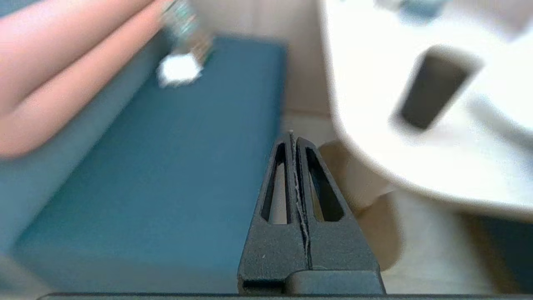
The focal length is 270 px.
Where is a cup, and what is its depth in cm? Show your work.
Location: (433, 91)
Edge pixels: (416, 127), (450, 61)
Span in pixels = √((450 − 416)² + (127 − 61)²) = 74 px
Actual span ≈ 11.6 cm
Depth = focal length × actual span ÷ span in pixels = 270 × 11.6 ÷ 74 = 42.3 cm
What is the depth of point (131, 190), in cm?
68.6
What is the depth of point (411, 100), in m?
0.44
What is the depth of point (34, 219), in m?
0.62
